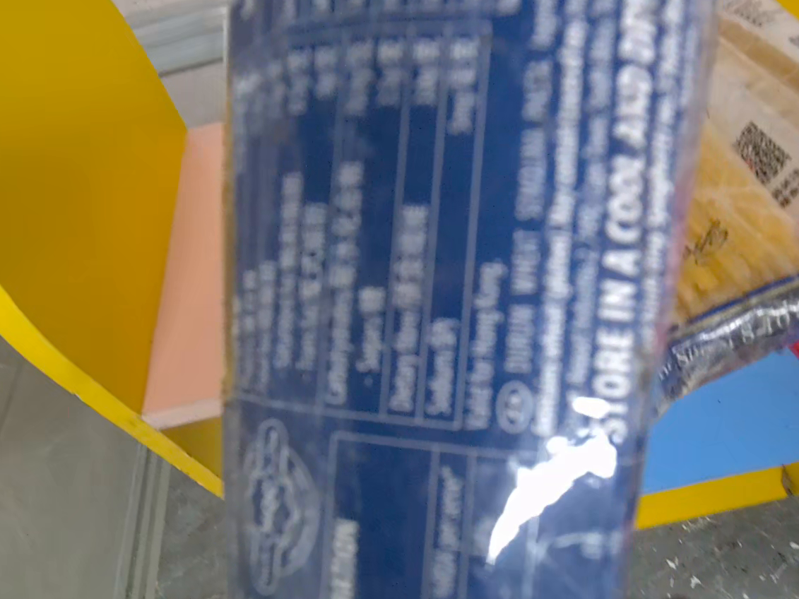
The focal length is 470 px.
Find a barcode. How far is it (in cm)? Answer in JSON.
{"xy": [762, 152], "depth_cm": 16.9}
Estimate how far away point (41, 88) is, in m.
0.18
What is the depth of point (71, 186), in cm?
18.4
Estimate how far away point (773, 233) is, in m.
0.15
